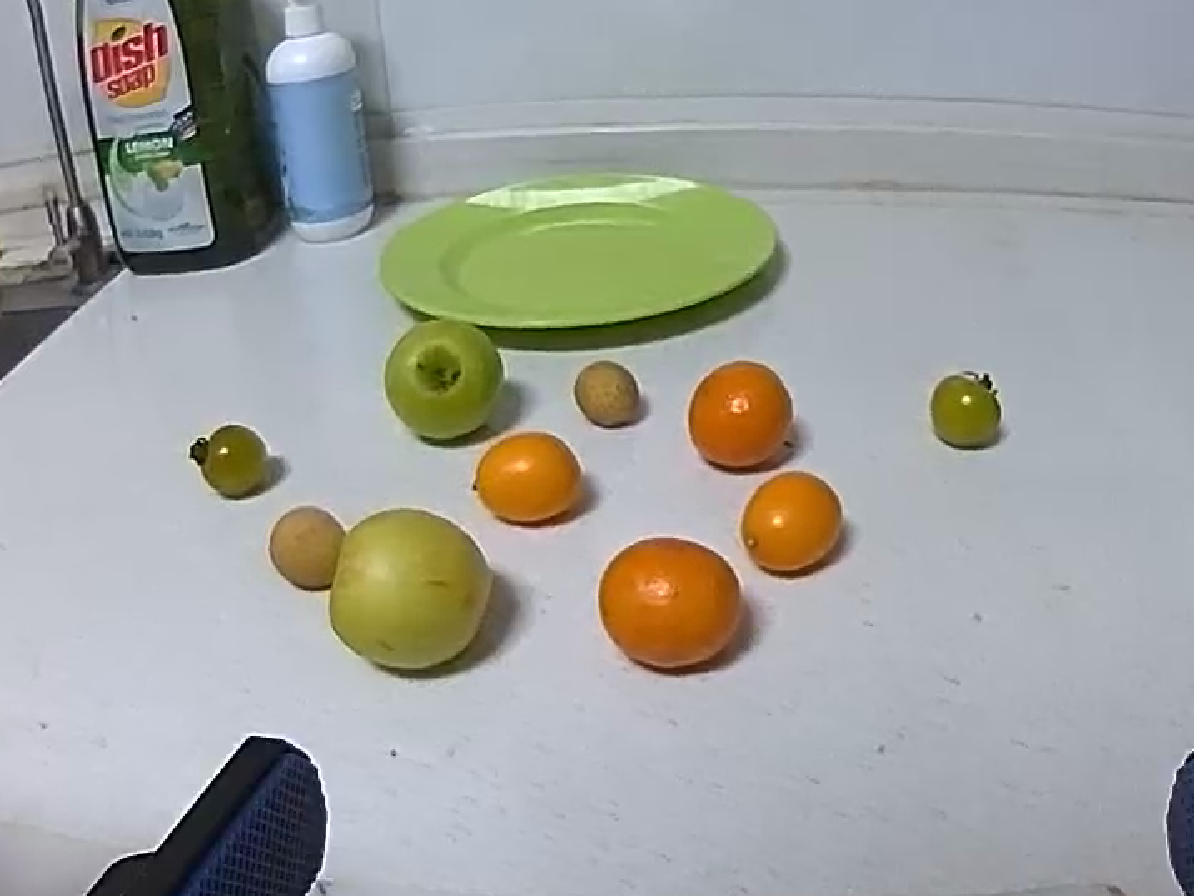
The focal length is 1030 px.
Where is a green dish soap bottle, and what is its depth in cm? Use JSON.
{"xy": [164, 2], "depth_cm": 50.4}
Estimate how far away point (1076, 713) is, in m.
0.29
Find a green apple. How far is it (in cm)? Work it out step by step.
Location: (442, 378)
Edges: (415, 434), (466, 323)
Size in pixels = √((466 - 415)² + (434 - 323)²) = 122 px
Real size ≈ 4.9 cm
Depth = focal length · real size / size in pixels = 1030 · 4.9 / 122 = 41.4 cm
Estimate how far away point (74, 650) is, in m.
0.30
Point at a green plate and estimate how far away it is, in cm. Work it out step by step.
Location: (588, 250)
Edges: (381, 256), (776, 246)
Size in pixels = √((776 - 381)² + (256 - 246)²) = 395 px
Real size ≈ 22.3 cm
Depth = focal length · real size / size in pixels = 1030 · 22.3 / 395 = 58.1 cm
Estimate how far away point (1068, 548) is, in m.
0.36
